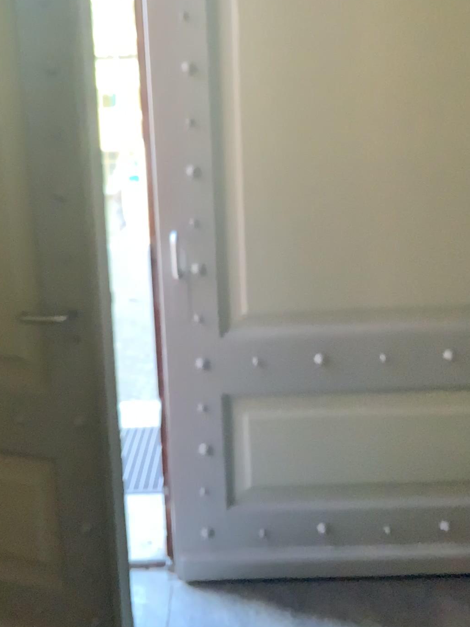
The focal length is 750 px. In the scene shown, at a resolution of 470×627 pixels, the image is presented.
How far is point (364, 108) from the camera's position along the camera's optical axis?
220 centimetres

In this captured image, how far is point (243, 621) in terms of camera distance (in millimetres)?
2330

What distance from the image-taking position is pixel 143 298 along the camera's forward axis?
2355 millimetres

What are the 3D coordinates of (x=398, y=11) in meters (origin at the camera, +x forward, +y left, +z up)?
(2.12, -0.47, 0.87)

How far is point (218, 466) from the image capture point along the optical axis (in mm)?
2484

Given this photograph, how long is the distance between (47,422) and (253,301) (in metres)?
0.73

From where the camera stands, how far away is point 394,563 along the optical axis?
2.53 meters

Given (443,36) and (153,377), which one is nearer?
(443,36)

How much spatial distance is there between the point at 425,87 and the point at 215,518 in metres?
1.53

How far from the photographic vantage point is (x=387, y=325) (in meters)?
2.36

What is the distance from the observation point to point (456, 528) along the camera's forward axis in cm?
253

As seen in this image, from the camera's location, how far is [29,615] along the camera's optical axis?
219 centimetres

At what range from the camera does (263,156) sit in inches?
87.8

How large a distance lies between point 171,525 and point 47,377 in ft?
2.82

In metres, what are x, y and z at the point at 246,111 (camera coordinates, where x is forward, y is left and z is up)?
(2.20, -0.04, 0.60)

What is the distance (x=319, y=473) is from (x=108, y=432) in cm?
85

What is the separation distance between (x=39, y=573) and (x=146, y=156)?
1251 mm

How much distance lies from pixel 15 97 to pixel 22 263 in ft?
1.38

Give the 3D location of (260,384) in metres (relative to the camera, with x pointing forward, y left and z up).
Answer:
(2.41, -0.08, -0.22)
